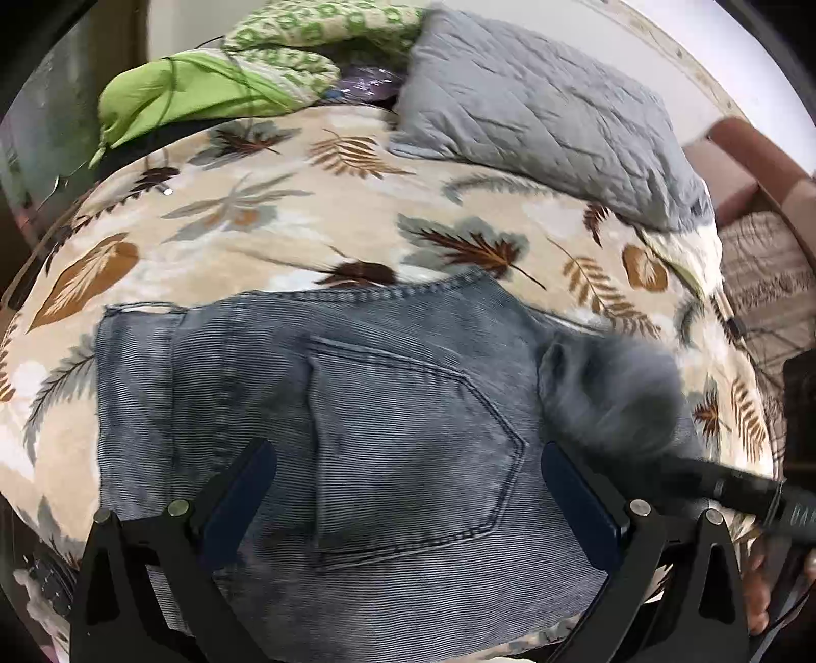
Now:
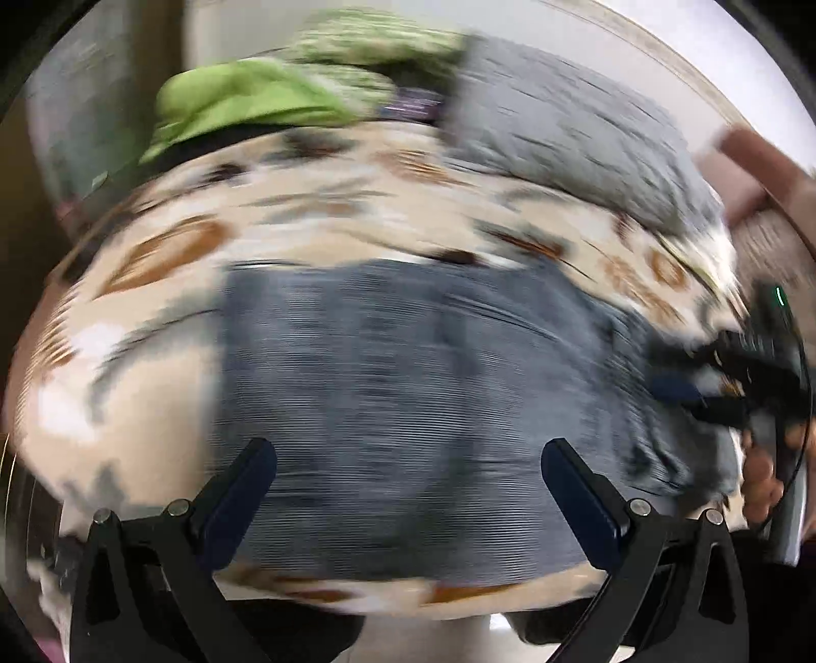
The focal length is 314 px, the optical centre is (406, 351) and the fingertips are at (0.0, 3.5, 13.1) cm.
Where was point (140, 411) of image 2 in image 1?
[59, 453]
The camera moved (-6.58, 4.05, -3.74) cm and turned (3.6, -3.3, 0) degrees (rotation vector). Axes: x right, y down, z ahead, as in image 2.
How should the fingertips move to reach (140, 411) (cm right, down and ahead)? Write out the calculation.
In image 1: (59, 453)
Lens distortion: too large to triangulate
Depth ≈ 15.6 cm
Right of the camera ≈ -18.5 cm
Down from the camera ≈ 4.1 cm
From the fingertips = (right, down, depth) - fingertips = (-18.5, 4.1, 15.6) - (0.0, 3.5, 13.1) = (-18.5, 0.6, 2.5) cm
Between the fingers? no
